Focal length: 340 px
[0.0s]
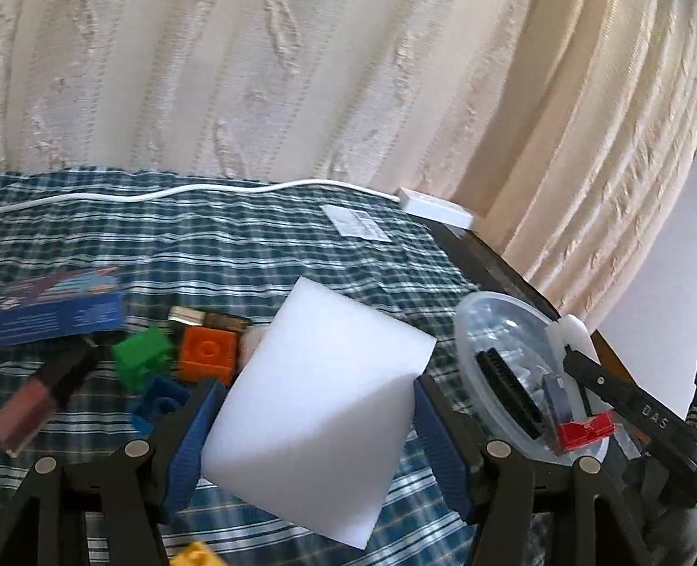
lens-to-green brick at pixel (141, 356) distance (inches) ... 6.4
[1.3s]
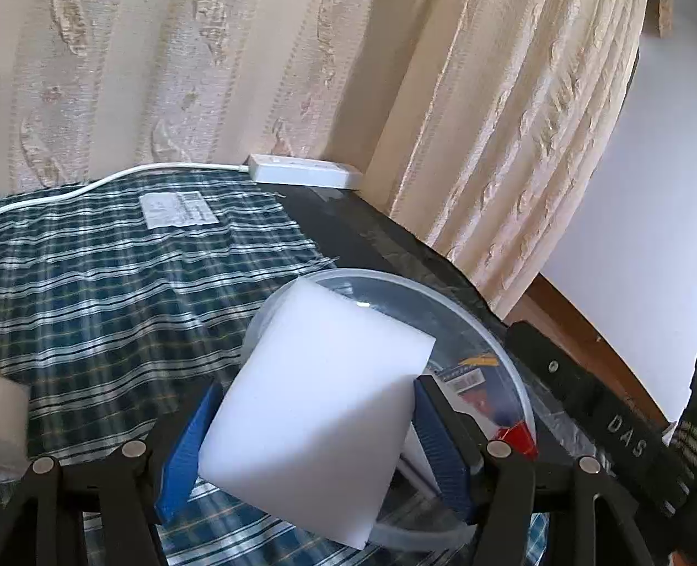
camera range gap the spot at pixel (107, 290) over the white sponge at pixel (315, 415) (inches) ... 4.5
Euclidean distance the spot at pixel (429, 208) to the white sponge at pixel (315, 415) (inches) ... 22.5
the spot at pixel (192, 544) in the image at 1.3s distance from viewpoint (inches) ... 4.7
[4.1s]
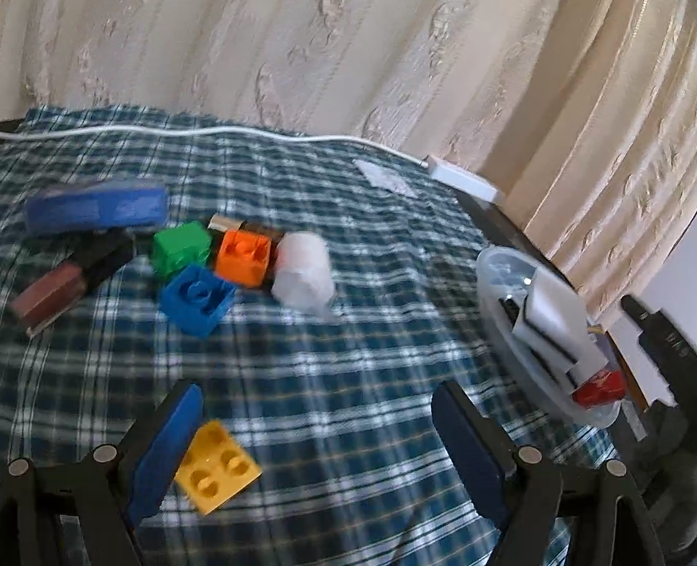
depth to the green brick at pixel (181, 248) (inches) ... 7.1
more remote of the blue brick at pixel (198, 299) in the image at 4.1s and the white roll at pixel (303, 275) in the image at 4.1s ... white roll
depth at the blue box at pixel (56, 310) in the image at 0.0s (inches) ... 5.7
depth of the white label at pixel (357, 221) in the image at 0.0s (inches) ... 18.2
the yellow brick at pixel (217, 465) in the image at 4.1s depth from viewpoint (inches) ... 4.5
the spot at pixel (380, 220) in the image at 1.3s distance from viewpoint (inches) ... 19.1
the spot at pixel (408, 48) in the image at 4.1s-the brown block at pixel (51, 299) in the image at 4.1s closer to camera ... brown block at pixel (51, 299) in the image at 4.1s
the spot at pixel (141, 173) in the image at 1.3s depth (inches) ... 14.2
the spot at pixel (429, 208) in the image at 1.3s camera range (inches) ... 24.4
